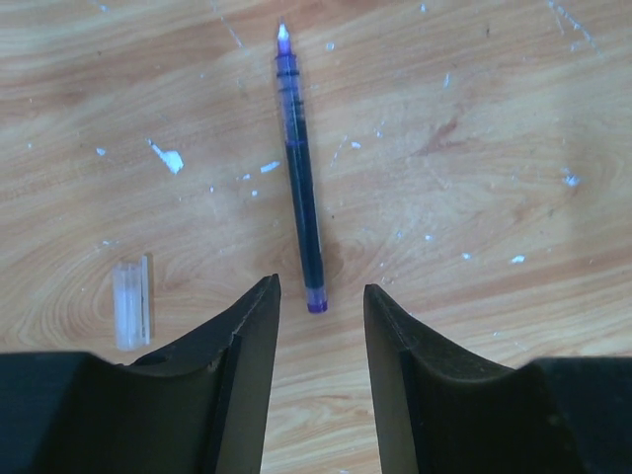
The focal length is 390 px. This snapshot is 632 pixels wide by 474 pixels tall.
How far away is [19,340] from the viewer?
182 millimetres

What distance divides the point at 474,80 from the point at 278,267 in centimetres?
11.7

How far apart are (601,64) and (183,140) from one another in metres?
0.180

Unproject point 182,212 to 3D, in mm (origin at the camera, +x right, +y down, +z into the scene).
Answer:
(-61, -12, 169)

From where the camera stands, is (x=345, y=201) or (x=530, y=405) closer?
(x=530, y=405)

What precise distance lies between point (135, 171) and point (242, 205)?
0.047 m

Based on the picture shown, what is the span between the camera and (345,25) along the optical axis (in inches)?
5.97

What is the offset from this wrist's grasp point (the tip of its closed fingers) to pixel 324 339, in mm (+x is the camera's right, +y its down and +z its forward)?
(2, 30, 42)

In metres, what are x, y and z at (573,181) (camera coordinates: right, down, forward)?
(0.116, -0.027, 0.176)

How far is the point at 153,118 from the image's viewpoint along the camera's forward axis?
0.516 ft

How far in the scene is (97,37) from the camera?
0.484 feet

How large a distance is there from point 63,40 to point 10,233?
0.085 meters

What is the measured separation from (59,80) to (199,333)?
0.128 m

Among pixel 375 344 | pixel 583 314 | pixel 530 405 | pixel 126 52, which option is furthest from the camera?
pixel 583 314

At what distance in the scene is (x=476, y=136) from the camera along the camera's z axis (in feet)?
0.549

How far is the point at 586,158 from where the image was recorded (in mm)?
173

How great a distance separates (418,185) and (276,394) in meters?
0.127

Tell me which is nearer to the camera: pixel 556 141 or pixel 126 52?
pixel 126 52

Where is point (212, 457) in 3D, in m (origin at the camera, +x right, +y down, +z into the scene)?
(-0.020, 0.041, 0.071)

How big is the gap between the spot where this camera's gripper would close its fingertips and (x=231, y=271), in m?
0.050

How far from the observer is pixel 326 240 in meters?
0.176

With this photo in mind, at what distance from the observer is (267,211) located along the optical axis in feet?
0.562

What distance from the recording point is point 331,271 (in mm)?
181

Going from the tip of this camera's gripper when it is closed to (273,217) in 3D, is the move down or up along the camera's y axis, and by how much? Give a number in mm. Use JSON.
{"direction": "up", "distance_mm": 29}

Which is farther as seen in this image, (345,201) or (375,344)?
(345,201)

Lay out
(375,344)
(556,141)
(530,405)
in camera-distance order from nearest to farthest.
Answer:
(530,405) < (375,344) < (556,141)

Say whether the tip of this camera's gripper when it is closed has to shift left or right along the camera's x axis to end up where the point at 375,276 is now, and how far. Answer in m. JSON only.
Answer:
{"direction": "right", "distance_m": 0.026}
